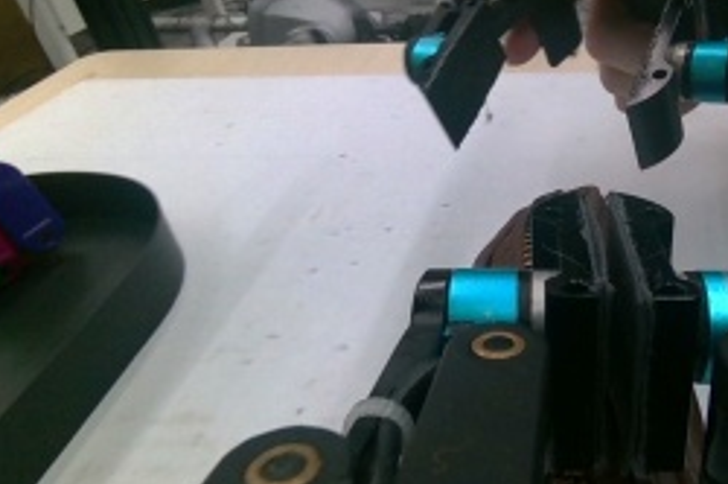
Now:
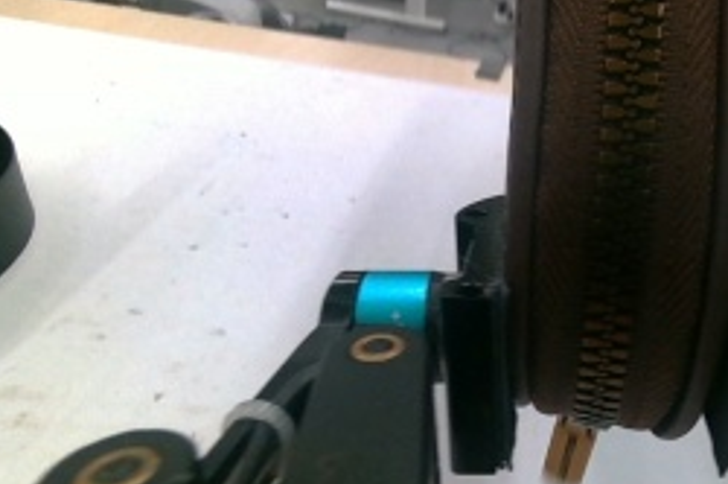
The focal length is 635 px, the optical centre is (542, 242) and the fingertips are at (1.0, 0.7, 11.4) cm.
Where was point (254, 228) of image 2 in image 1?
[362, 246]
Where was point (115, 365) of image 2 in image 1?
[263, 386]
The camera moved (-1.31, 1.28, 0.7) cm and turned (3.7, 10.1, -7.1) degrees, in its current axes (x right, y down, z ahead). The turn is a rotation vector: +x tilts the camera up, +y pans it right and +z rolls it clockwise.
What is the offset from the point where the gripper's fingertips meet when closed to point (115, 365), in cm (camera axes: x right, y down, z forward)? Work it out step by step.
In image 1: (263, 386)
Lens distortion: small
Corrected for the turn = (263, 386) rotated by (-3.7, -10.1, 7.1) degrees = (89, 400)
Disparity in y = 400 - 365 = 35 px
Pixels from centre = 400 - 242 = 158 px
Depth = (focal length * move down - pixels from centre * move ahead) / disparity = (635 * 1.28 - 158 * 0.7) / 35 = (812.8 - 110.6) / 35 = 702.2 / 35 = 20.1 cm
Right of the camera ~ -13.7 cm
Down from the camera ~ 4.0 cm
From the fingertips = (right, down, depth) - fingertips = (-13.7, 4.0, 20.1) - (1.0, 0.7, 11.4) = (-14.7, 3.3, 8.7) cm
Would closing now pinch that exact spot? no
